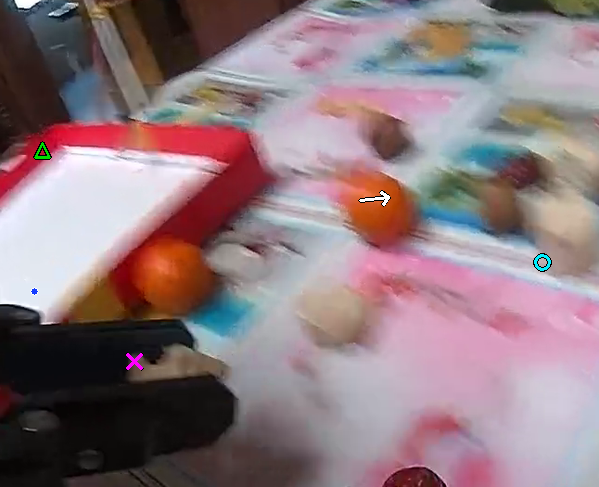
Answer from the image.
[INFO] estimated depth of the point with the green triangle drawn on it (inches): 18.5
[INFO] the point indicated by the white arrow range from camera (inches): 9.1
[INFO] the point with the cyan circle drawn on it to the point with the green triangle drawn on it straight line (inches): 16.9
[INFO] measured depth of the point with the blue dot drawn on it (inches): 12.4
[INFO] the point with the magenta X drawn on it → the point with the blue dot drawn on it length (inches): 8.0
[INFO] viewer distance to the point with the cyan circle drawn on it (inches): 8.1
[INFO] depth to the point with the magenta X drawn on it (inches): 5.8
